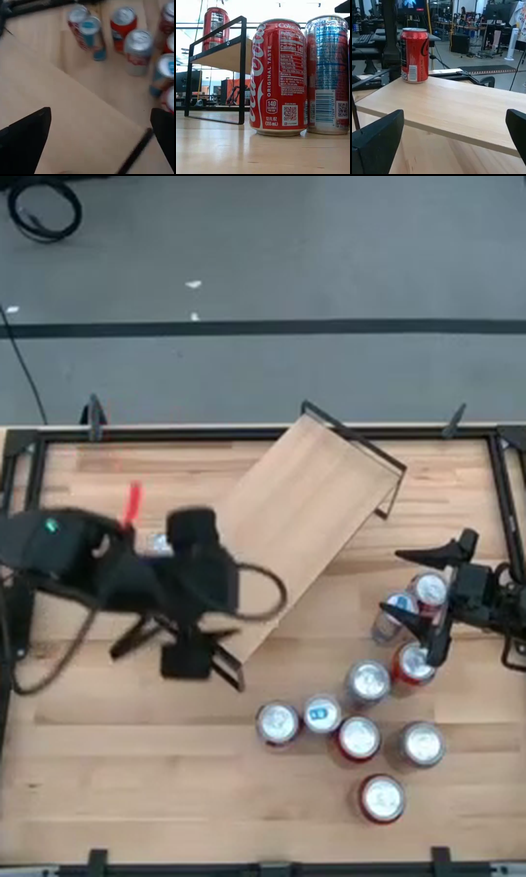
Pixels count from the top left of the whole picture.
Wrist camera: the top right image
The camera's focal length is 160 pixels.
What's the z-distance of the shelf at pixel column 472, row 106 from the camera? 30.5 centimetres
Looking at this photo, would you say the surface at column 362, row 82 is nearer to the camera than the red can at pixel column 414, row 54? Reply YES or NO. YES
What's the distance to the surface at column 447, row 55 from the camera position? 438.3 centimetres
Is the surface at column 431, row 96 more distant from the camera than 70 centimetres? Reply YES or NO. NO
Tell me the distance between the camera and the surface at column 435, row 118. 26.6 centimetres
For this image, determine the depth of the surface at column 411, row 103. 30.5 centimetres
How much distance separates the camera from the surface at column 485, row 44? 472.4 centimetres
